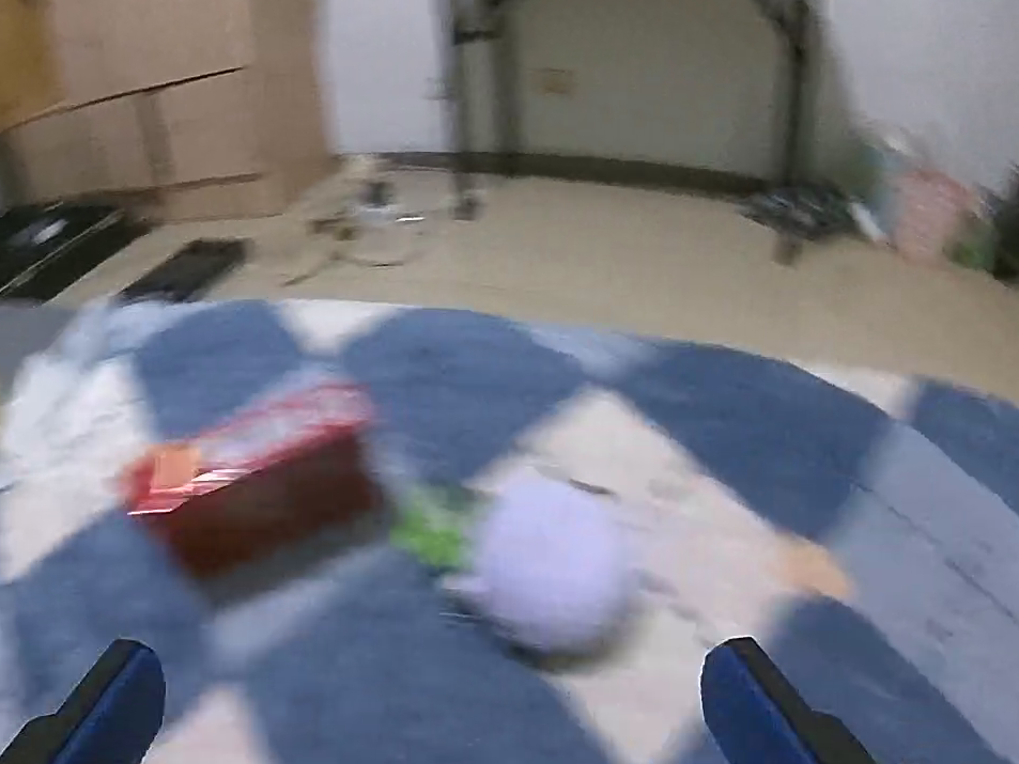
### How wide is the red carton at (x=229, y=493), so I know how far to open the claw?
5.5 cm

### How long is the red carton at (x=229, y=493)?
9.0 cm

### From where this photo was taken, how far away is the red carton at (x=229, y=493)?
23.9 cm

